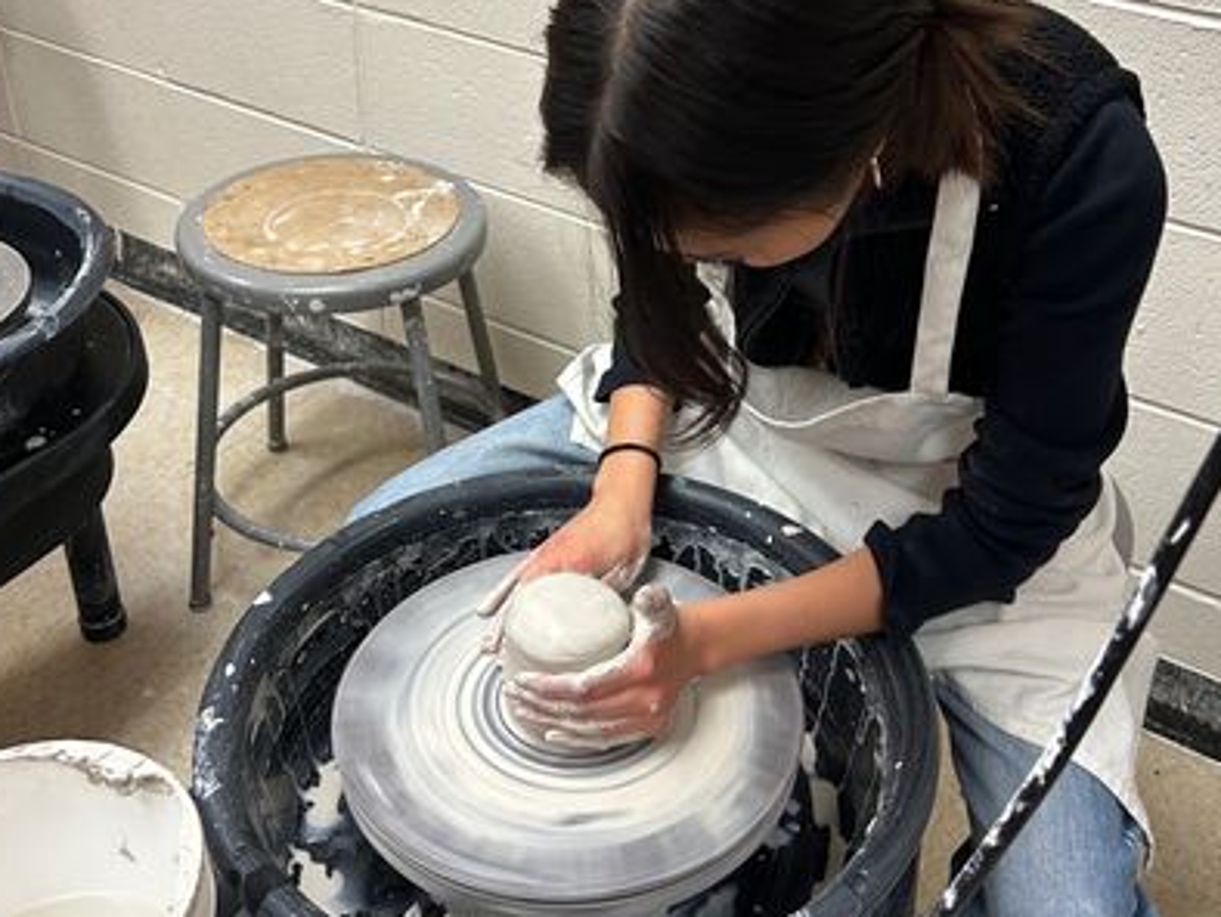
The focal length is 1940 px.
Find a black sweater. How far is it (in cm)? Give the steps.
Position in the image: (1002, 326)
Opposite edges: (890, 630), (1095, 41)
Size in the image = √((1095 − 890)² + (630 − 41)²) = 624 px
True size ≈ 45.7 cm
Depth = focal length × true size ÷ size in the image = 1940 × 45.7 ÷ 624 = 142.1 cm
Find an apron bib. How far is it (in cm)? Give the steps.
Position in the image: (906, 478)
Opposite edges: (714, 292), (1148, 838)
Size in the image = √((1148 − 714)² + (838 − 292)²) = 697 px
True size ≈ 56.0 cm
Depth = focal length × true size ÷ size in the image = 1940 × 56.0 ÷ 697 = 155.9 cm
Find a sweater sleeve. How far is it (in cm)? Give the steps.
Position in the image: (1039, 385)
Opposite edges: (909, 633), (1145, 125)
Size in the image = √((1145 − 909)² + (633 − 125)²) = 560 px
True size ≈ 40.9 cm
Depth = focal length × true size ÷ size in the image = 1940 × 40.9 ÷ 560 = 141.7 cm
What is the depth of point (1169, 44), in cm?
186.8
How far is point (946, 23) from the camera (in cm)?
129.0
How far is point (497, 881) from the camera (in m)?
1.334
